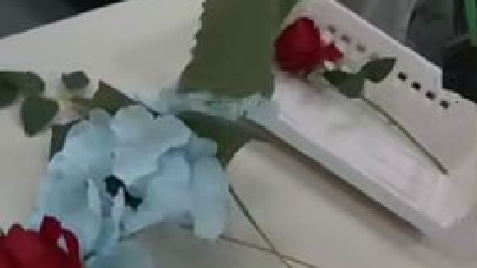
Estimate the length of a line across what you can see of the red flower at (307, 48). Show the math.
True size ~ 7.4 cm
Endpoints: (283, 71), (321, 35)
Size in the image = sqrt((321 - 283)**2 + (71 - 35)**2) = 52 px
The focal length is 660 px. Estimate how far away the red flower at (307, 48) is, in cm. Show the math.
Depth = focal length * true size / size in the image = 660 * 7.4 / 52 = 93.9 cm
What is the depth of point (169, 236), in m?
0.584
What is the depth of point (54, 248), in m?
0.418
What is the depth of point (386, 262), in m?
0.722
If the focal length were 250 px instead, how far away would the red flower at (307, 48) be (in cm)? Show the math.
Depth = focal length * true size / size in the image = 250 * 7.4 / 52 = 35.6 cm
